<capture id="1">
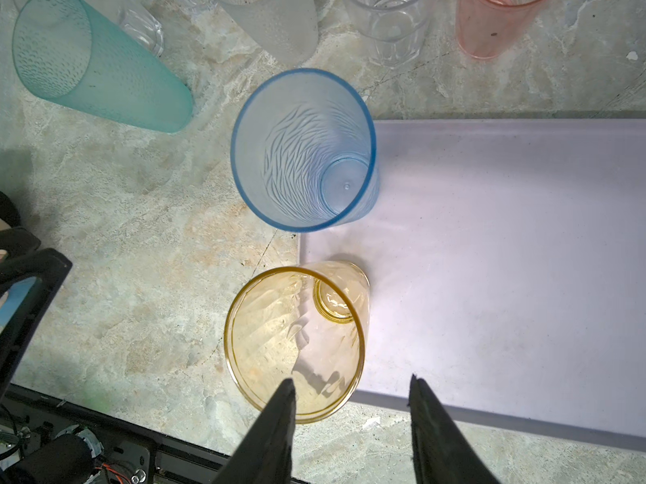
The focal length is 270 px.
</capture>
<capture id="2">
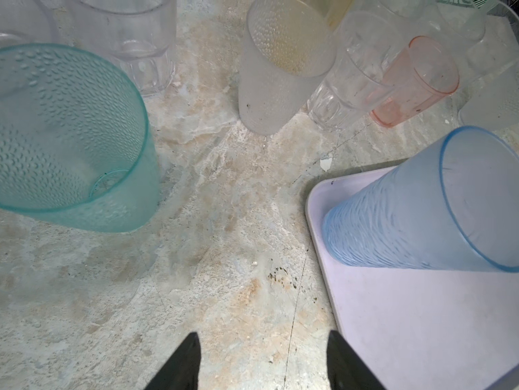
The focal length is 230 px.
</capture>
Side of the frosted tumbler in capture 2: right.
